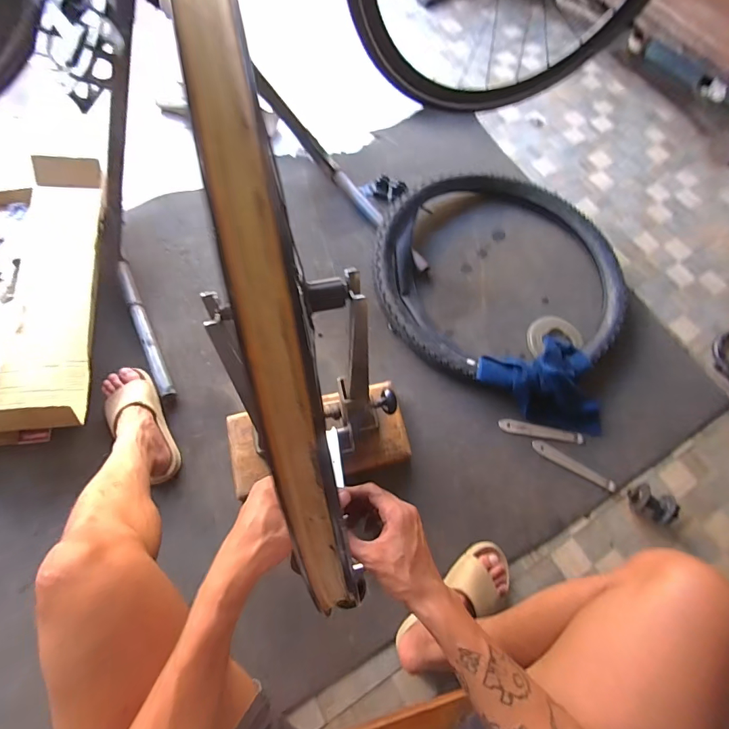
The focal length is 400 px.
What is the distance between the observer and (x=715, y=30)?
1.34m

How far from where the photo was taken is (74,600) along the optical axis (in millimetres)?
367

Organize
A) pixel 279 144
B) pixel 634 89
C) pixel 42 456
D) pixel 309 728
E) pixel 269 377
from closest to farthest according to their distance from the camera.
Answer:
pixel 269 377 < pixel 309 728 < pixel 42 456 < pixel 279 144 < pixel 634 89

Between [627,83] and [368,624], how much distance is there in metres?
2.20

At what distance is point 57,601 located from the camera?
0.36 meters

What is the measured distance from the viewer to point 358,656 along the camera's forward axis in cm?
74.9

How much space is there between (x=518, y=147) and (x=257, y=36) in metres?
1.14

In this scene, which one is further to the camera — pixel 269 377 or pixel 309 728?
pixel 309 728

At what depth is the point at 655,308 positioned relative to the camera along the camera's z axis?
115.0 centimetres

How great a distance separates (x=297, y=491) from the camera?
17.7cm

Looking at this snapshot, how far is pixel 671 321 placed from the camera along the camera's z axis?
1.12 metres

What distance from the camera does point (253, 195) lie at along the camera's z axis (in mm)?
147

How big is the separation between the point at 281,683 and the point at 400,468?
1.453 ft

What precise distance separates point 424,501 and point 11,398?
2.958 feet

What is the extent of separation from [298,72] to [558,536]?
5.774ft

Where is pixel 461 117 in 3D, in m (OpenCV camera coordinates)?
(0.353, -0.891, 1.473)

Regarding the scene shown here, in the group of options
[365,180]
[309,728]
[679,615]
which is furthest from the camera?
[365,180]

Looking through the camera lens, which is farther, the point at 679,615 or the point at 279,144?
the point at 279,144

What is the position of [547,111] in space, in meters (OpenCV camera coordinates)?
(0.657, -0.899, 1.444)

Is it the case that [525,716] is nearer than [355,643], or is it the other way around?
[525,716]

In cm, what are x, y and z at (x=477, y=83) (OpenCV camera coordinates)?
(45.4, -111.7, 162.7)

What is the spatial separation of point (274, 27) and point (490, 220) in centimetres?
134.2

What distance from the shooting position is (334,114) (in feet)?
4.65
